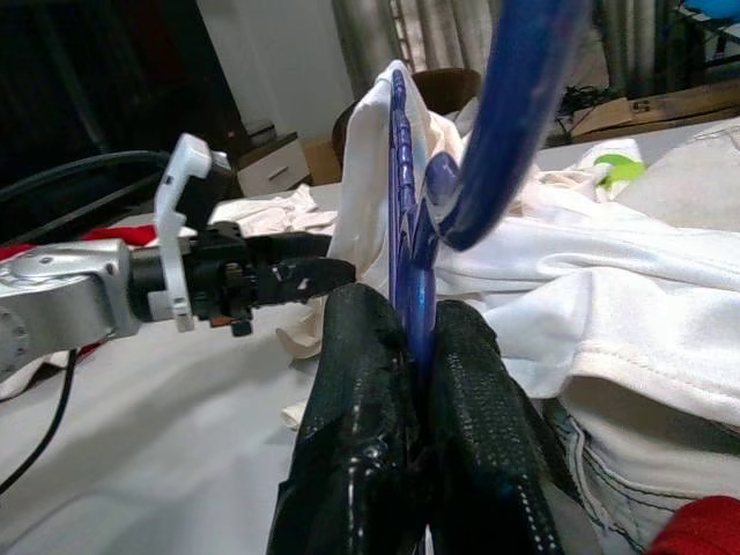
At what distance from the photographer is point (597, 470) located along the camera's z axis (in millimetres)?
181

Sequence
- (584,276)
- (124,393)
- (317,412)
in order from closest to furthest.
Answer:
(317,412) → (584,276) → (124,393)

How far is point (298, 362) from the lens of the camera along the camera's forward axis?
1.254 ft

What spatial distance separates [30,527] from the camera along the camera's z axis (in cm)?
30.6

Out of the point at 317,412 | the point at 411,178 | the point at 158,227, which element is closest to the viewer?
the point at 317,412

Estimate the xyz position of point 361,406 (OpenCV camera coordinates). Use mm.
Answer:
(-2, 16, 59)

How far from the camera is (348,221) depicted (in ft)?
0.864

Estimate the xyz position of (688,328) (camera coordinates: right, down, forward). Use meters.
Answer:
(0.100, 0.016, 0.148)

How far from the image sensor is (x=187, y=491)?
0.294 meters

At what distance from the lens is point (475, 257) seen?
217 mm

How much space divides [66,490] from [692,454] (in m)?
0.377

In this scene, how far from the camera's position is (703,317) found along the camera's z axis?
5.84 inches

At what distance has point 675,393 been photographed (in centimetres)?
13.6

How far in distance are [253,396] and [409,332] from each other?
12.19 inches

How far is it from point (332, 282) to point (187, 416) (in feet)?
0.575

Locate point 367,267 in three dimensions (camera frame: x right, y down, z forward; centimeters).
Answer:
(-0.4, -0.6, 28.5)

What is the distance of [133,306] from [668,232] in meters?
0.290

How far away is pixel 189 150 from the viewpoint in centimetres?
25.4

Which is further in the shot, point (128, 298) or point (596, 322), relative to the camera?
point (128, 298)

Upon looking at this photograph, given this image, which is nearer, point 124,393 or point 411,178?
point 411,178

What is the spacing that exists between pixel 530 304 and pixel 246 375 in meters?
0.277

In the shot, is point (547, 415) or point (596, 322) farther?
point (547, 415)

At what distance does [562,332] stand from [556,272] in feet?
0.094
